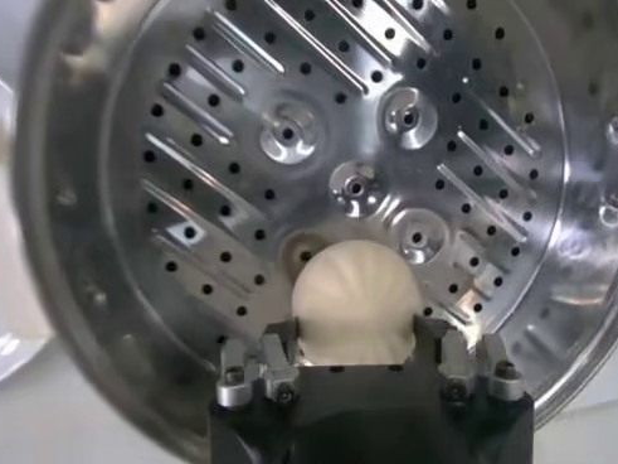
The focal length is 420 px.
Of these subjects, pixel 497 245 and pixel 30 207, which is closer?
pixel 30 207

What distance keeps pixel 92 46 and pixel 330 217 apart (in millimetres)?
141

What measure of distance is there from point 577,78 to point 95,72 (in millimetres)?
253

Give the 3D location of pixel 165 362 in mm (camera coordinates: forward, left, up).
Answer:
(238, 80, -73)

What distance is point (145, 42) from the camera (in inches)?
8.49

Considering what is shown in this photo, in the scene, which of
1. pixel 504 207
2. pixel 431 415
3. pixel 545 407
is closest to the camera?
pixel 431 415

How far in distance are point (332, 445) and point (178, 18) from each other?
209 mm

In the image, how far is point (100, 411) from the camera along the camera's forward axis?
1.379 ft

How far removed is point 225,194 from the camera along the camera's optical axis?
0.791 ft

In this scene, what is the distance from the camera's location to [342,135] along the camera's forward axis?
24.0 centimetres

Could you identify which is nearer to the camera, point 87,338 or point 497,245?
point 87,338

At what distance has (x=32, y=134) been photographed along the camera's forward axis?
0.547 feet

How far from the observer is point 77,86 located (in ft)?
0.61

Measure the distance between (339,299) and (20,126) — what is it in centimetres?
16.0

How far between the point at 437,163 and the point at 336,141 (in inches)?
2.51

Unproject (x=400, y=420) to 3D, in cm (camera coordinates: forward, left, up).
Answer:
(13.6, -3.1, -6.4)

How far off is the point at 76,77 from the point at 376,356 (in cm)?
19.2

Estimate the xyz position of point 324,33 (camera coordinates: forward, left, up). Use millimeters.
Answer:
(230, -9, 109)

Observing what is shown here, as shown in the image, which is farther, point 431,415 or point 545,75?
point 545,75

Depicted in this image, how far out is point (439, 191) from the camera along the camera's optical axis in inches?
9.94

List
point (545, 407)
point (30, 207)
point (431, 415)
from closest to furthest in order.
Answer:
1. point (431, 415)
2. point (30, 207)
3. point (545, 407)

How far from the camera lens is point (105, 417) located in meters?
0.42

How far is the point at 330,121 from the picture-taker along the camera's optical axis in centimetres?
23.8
